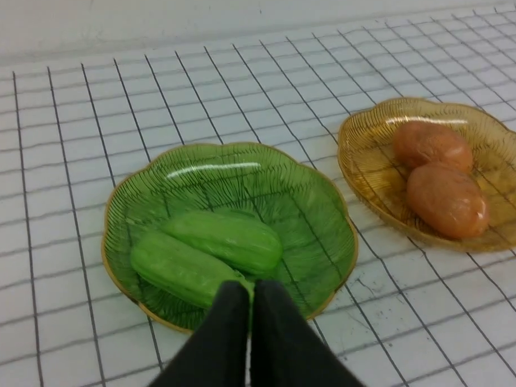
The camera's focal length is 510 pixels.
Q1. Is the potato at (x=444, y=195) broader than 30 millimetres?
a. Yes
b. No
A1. a

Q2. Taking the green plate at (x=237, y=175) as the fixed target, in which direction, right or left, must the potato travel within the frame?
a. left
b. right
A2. a

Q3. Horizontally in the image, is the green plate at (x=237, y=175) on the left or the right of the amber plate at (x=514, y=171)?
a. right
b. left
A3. b

